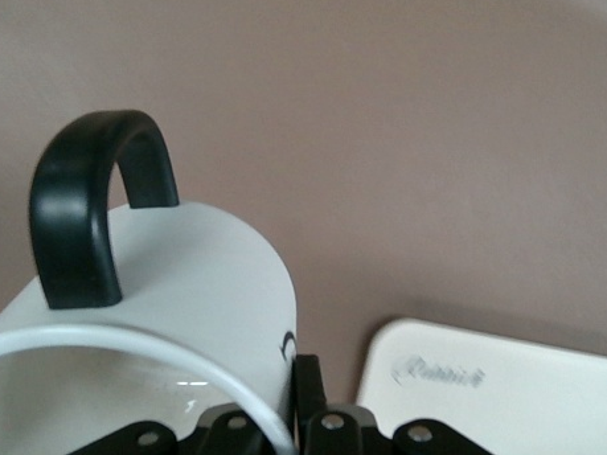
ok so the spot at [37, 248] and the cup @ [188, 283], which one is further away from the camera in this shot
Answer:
the cup @ [188, 283]
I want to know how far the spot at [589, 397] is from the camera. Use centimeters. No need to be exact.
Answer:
50cm
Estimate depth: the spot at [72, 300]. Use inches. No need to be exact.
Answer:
4in
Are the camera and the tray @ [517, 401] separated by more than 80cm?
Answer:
nope
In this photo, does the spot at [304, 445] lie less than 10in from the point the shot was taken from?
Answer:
yep
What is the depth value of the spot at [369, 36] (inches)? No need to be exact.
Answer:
18in
